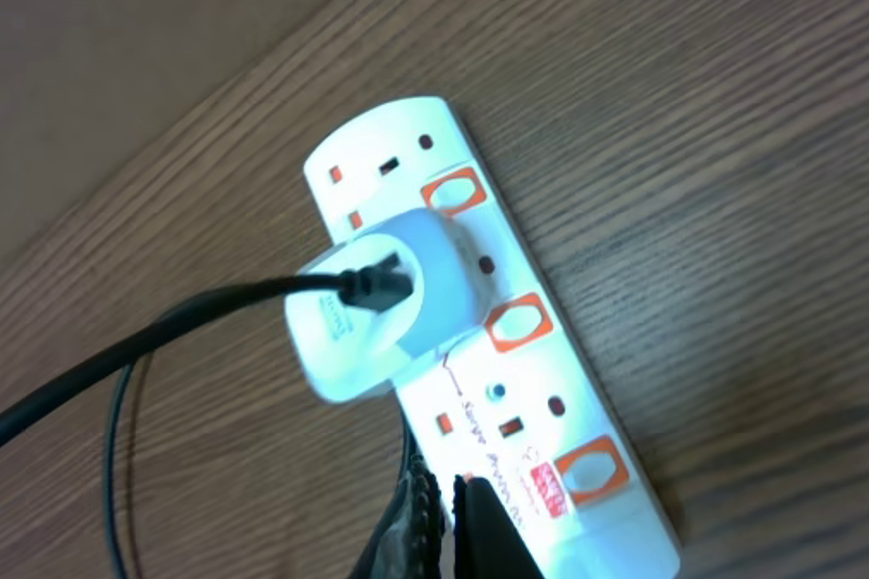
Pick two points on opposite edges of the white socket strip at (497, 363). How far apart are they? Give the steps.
Physical span ≈ 6.5 cm
Edge pixels: (406, 411), (565, 329)
Span in pixels = √((565 − 406)² + (411 − 329)²) = 179 px
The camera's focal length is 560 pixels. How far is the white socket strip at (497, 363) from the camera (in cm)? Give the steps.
Distance from the camera = focal length × physical span / span in pixels = 560 × 6.5 / 179 = 20.3 cm
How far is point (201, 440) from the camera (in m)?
0.273
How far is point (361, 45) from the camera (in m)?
0.259
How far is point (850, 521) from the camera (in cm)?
17.5
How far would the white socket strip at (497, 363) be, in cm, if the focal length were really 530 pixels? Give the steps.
Distance from the camera = focal length × physical span / span in pixels = 530 × 6.5 / 179 = 19.2 cm
